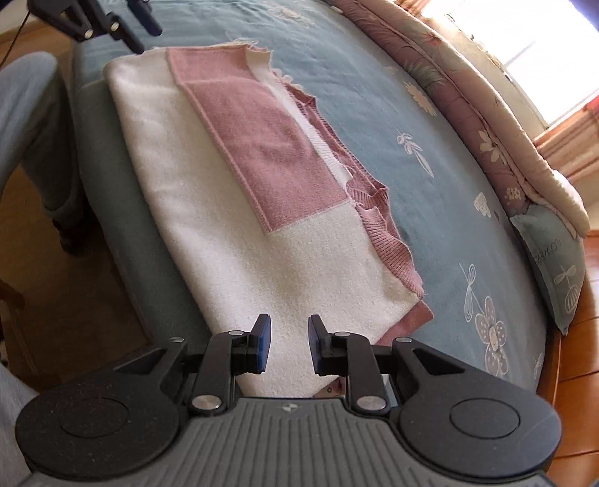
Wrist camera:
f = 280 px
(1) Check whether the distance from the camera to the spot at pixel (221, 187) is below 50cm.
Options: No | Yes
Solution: Yes
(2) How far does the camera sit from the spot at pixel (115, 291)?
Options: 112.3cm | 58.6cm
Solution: 58.6cm
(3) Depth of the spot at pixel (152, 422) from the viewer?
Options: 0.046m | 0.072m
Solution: 0.046m
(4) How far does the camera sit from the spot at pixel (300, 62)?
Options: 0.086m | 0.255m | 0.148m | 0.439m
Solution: 0.439m
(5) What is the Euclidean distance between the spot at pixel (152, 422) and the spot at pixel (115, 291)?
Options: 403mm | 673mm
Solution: 673mm
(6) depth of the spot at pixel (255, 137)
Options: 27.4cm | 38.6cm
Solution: 27.4cm
